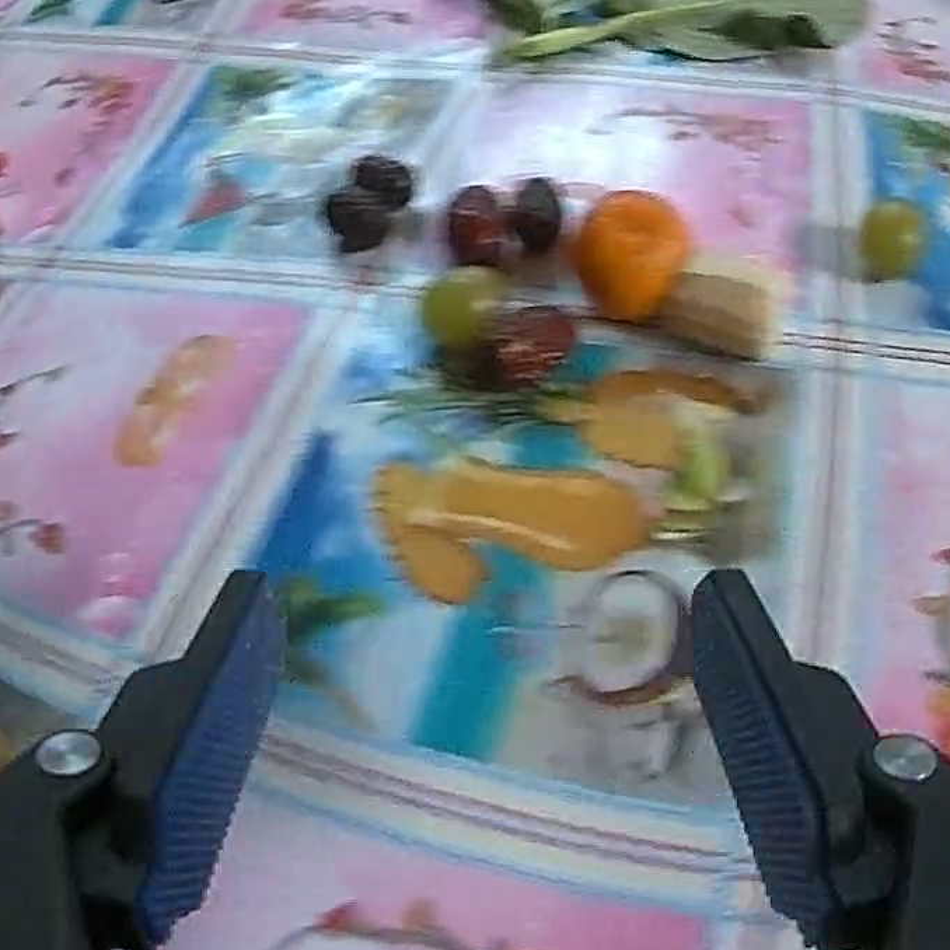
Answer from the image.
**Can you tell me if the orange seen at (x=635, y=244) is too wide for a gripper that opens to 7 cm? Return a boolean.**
False

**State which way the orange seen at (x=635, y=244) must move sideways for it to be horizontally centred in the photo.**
Left.

